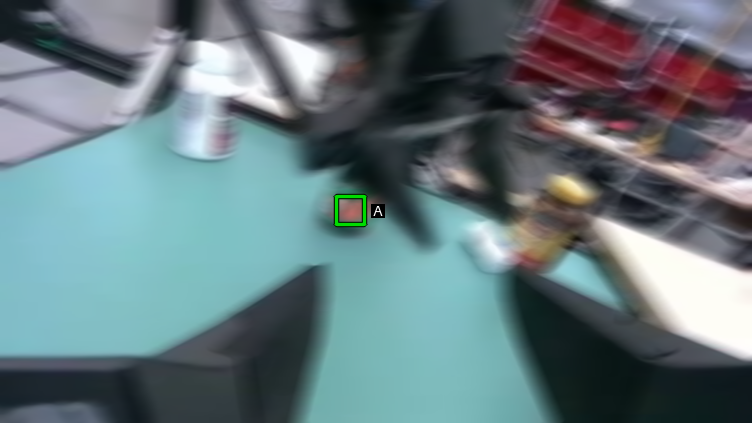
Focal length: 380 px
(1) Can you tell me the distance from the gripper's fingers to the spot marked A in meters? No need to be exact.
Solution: 0.32 meters
